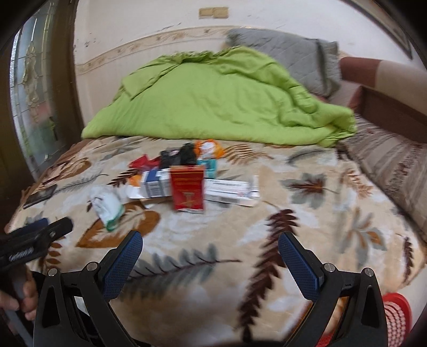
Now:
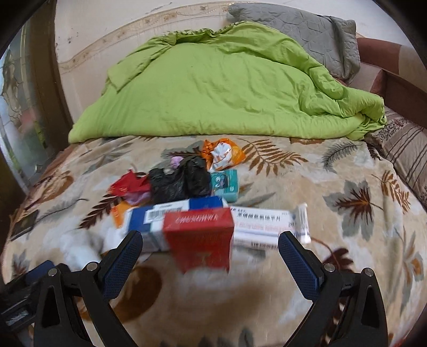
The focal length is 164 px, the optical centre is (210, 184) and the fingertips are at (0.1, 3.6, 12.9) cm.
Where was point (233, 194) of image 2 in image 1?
[212, 172]
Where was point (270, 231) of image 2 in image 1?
[233, 191]
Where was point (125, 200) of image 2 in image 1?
[140, 171]
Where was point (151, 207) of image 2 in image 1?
[160, 170]
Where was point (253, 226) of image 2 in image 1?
[223, 188]
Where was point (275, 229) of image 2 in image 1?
[237, 190]
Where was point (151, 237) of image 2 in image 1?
[159, 184]
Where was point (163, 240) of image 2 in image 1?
[166, 187]
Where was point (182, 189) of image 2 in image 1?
[179, 160]
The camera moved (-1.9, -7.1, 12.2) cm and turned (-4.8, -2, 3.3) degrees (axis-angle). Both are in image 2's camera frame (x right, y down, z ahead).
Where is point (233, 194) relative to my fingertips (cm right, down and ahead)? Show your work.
In image 1: (212, 172)
Lens distortion: small
With the camera's turn undone = (212, 172) rotated by (4.8, 2, -3.3) degrees = (217, 158)
Parallax in y = 158 − 194 = -36 px
Pixels from centre = 158 − 184 = -26 px
Depth = (focal length × move down − pixels from centre × move ahead) ÷ parallax = (164 × (-7.1) − (-26) × 12.2) ÷ (-36) = (-1164.4 − (-317.2)) ÷ (-36) = -847.2 ÷ (-36) = 23.5 cm
Right of the camera = (x − centre x) × depth ÷ focal length = (233 − 210) × 23.5 ÷ 164 = 3.3 cm
Down from the camera = (y − centre y) × depth ÷ focal length = (194 − 184) × 23.5 ÷ 164 = 1.4 cm
From the fingertips = (right, down, depth) − fingertips = (3.3, 1.4, 23.5) − (0.1, 3.6, 12.9) = (3.2, -2.2, 10.6) cm
If I closed now, would that point be between the fingertips? no
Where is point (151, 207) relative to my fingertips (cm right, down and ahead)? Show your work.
In image 1: (160, 170)
Lens distortion: small
With the camera's turn undone = (160, 170) rotated by (4.8, 2, -3.3) degrees = (165, 159)
Parallax in y = 159 − 207 = -48 px
Pixels from centre = 159 − 184 = -25 px
Depth = (focal length × move down − pixels from centre × move ahead) ÷ parallax = (164 × (-7.1) − (-25) × 12.2) ÷ (-48) = (-1164.4 − (-305)) ÷ (-48) = -859.4 ÷ (-48) = 17.9 cm
Right of the camera ≈ -6.7 cm
Down from the camera ≈ 2.6 cm
From the fingertips = (right, down, depth) − fingertips = (-6.7, 2.6, 17.9) − (0.1, 3.6, 12.9) = (-6.8, -1.0, 5.0) cm
If I closed now, would that point be between the fingertips? no
